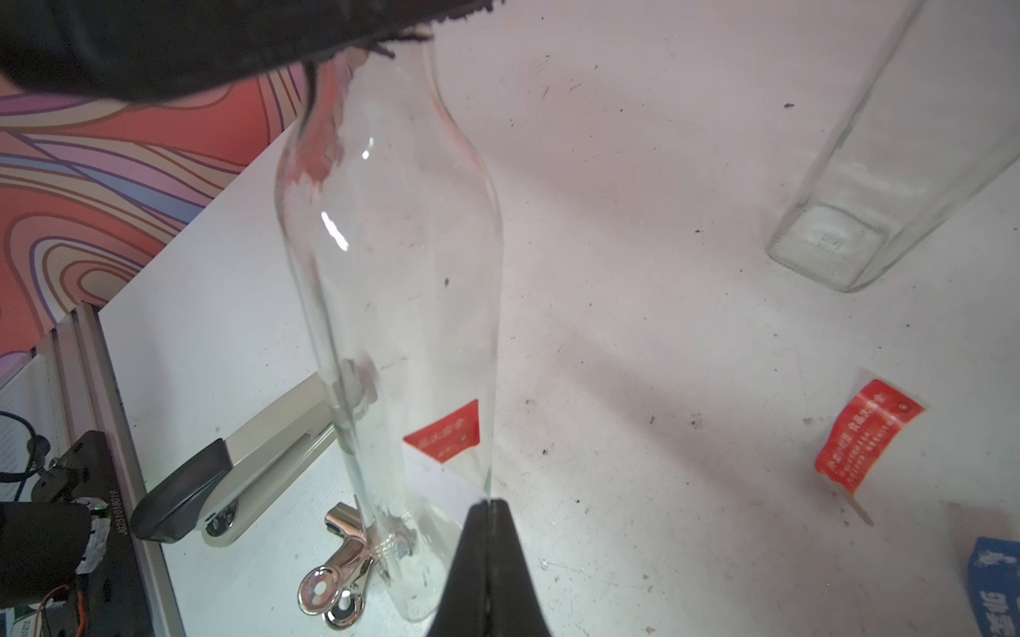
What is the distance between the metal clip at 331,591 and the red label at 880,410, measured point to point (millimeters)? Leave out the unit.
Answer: 303
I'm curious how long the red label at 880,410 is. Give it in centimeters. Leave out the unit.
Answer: 5.3
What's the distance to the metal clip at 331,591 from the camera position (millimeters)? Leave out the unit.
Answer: 199
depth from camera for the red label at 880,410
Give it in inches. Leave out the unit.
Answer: 7.1
